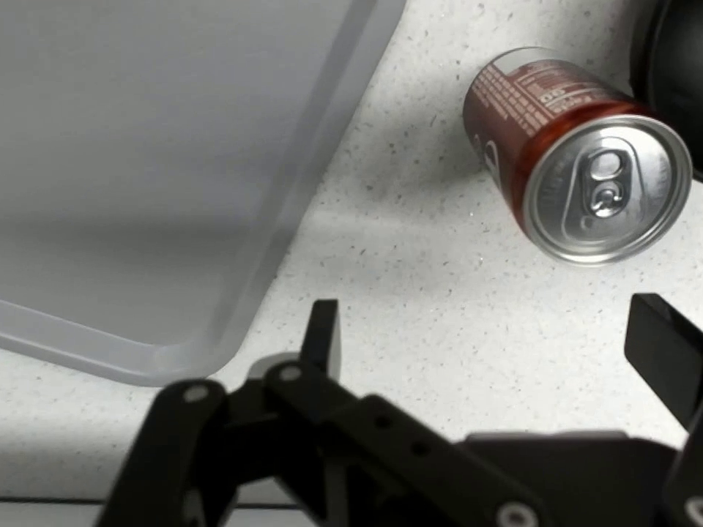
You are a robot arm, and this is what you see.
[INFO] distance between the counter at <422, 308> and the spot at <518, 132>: 16 centimeters
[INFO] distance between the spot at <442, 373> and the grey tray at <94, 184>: 23 centimeters
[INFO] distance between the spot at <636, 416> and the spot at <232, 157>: 33 centimeters
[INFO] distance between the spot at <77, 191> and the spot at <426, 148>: 18 centimeters
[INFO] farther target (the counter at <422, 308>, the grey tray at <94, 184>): the counter
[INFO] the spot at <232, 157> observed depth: 27 centimeters
